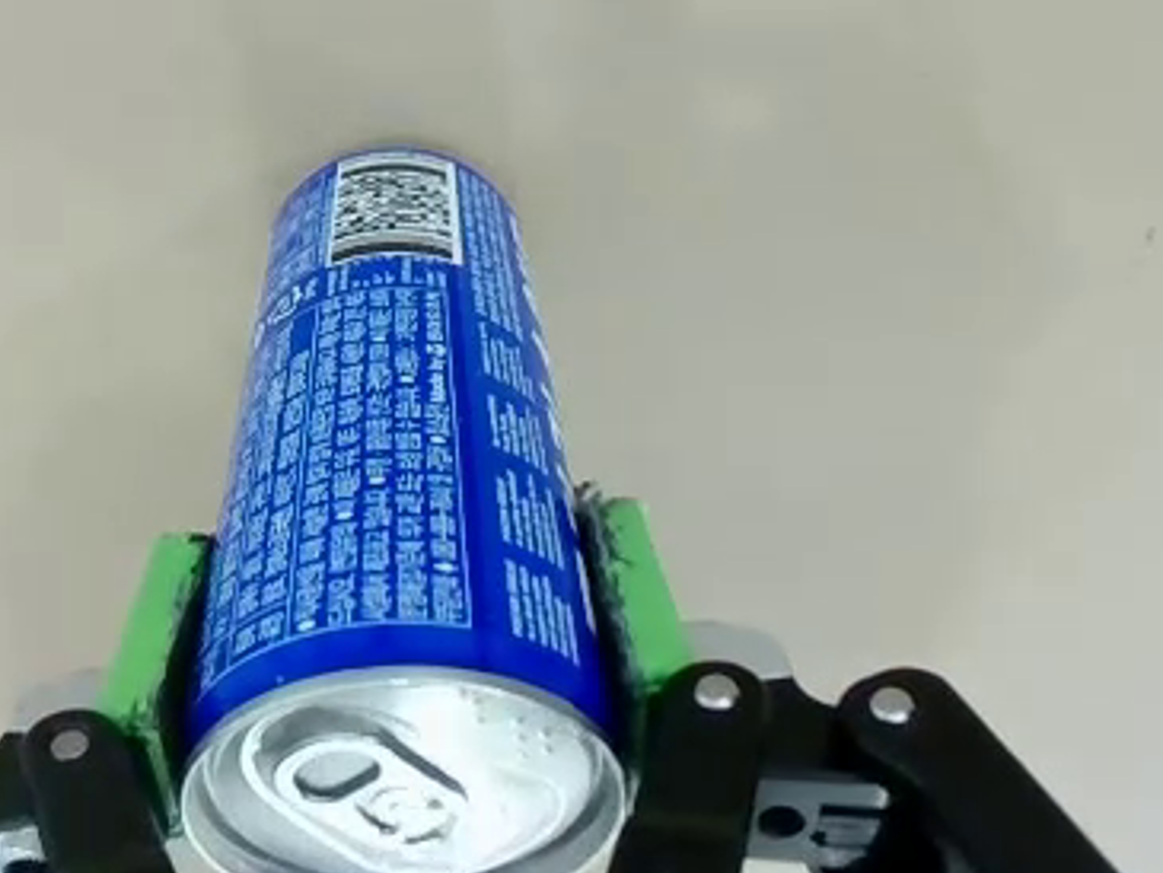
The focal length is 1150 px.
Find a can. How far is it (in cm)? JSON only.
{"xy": [403, 715], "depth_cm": 10.8}
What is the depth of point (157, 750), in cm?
11.1
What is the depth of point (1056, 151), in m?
0.213
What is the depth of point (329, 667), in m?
0.107
